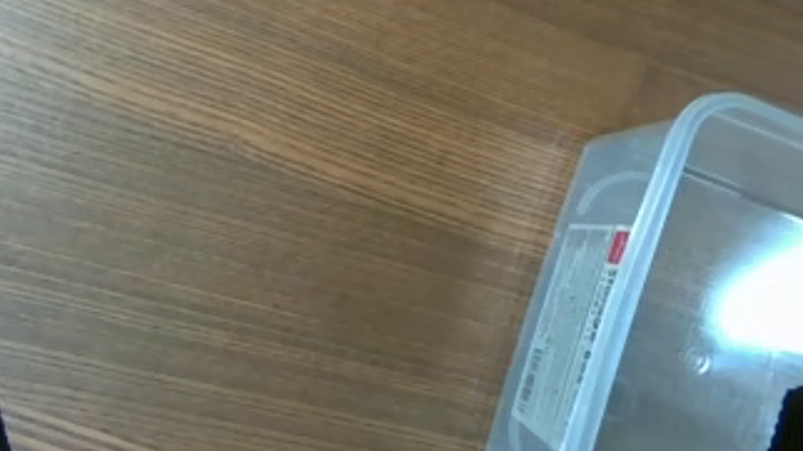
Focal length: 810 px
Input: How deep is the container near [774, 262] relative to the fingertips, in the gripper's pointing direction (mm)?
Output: 247 millimetres
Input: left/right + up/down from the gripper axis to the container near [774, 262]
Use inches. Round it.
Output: Right 7 inches and down 6 inches
